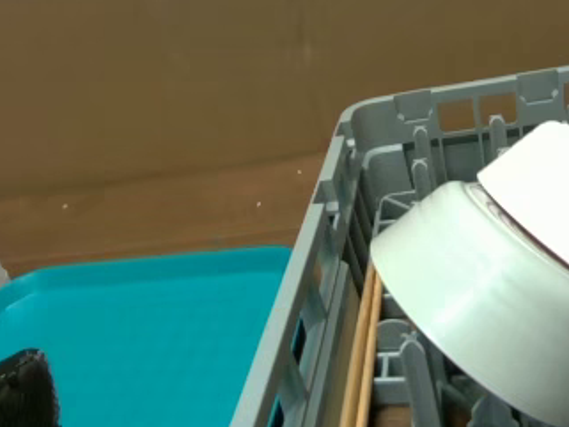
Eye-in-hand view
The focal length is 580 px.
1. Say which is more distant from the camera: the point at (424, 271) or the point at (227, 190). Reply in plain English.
That's the point at (227, 190).
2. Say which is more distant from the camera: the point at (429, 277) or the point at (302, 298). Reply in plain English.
That's the point at (302, 298).
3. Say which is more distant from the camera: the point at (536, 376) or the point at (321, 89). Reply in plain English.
That's the point at (321, 89).
